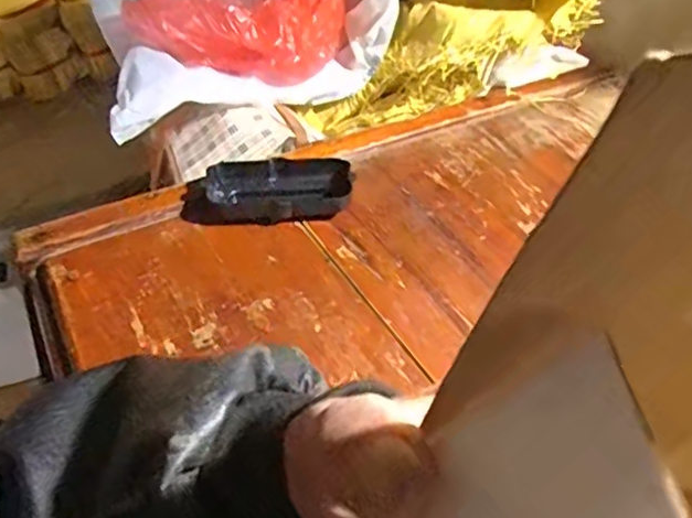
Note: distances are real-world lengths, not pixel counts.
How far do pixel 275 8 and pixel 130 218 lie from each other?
25.6 centimetres

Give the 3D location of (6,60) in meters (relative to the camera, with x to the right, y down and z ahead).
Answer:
(-0.644, -0.378, 1.194)

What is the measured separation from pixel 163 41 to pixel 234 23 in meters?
0.068

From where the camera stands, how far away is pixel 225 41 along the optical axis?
0.593 m

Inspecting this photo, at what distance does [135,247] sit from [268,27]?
10.19 inches

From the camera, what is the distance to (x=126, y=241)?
0.459 m

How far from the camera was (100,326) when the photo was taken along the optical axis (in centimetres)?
41.5

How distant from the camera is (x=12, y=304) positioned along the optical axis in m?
1.165

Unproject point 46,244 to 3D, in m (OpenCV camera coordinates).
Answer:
(-0.209, -0.011, 0.447)

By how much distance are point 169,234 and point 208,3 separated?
0.244m

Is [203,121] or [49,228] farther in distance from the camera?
[203,121]

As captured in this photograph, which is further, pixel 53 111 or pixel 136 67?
pixel 53 111

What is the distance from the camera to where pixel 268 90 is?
61.9 centimetres

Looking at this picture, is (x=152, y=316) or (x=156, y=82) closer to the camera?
(x=152, y=316)

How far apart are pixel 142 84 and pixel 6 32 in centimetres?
76.9

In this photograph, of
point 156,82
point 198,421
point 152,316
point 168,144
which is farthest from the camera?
point 168,144

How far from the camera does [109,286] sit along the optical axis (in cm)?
43.1

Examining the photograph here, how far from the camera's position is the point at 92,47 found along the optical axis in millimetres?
1253

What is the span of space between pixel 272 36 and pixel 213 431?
0.463m

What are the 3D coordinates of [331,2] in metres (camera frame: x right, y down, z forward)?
(-0.015, -0.259, 0.633)

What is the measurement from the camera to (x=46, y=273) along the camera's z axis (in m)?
0.440

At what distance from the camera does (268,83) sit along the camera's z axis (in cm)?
61.4

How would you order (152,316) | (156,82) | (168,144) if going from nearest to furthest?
(152,316) → (156,82) → (168,144)
